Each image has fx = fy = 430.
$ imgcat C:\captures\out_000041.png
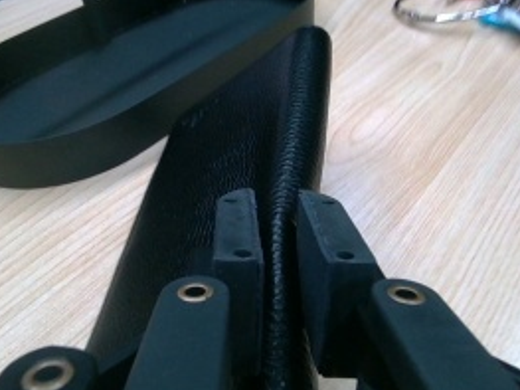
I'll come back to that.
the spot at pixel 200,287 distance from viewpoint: 7.3 centimetres
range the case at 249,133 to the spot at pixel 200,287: 11.4 centimetres
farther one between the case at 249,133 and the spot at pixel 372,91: the spot at pixel 372,91
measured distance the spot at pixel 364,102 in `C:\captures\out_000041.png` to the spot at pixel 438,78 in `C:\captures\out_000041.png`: 5.3 centimetres
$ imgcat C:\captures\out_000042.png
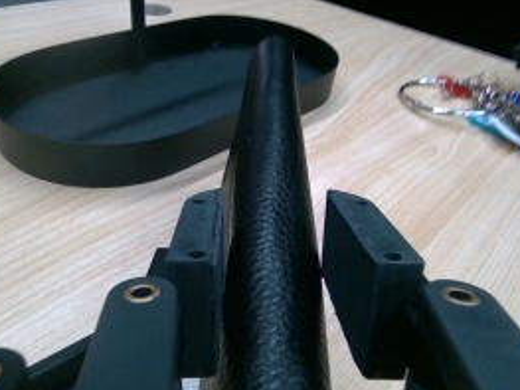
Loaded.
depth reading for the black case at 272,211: 11.0 centimetres
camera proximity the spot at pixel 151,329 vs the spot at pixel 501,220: the spot at pixel 151,329
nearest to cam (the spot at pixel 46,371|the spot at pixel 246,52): the spot at pixel 46,371
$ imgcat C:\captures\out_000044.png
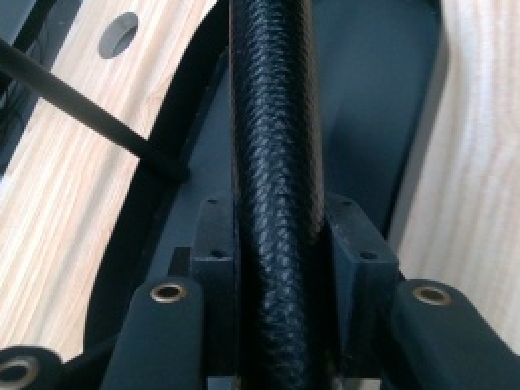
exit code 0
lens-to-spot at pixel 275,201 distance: 9.3 centimetres
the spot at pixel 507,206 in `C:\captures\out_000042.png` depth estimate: 29.0 centimetres
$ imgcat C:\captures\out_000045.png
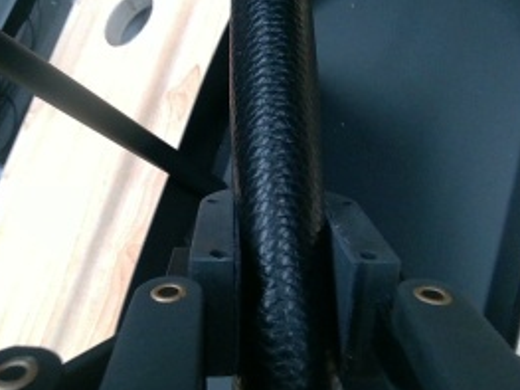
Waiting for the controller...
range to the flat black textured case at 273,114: 10.3 centimetres
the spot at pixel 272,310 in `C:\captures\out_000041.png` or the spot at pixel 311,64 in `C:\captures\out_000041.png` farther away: the spot at pixel 311,64 in `C:\captures\out_000041.png`
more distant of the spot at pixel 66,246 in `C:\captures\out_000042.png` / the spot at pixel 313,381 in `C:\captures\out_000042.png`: the spot at pixel 66,246 in `C:\captures\out_000042.png`
